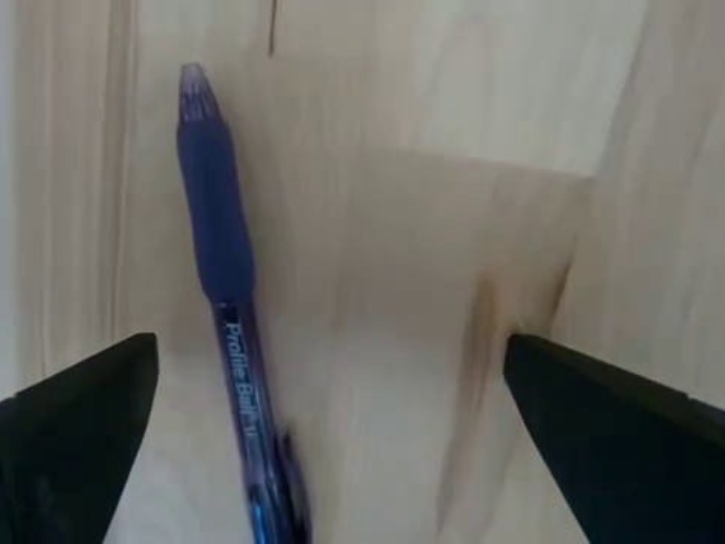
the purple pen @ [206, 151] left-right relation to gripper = left
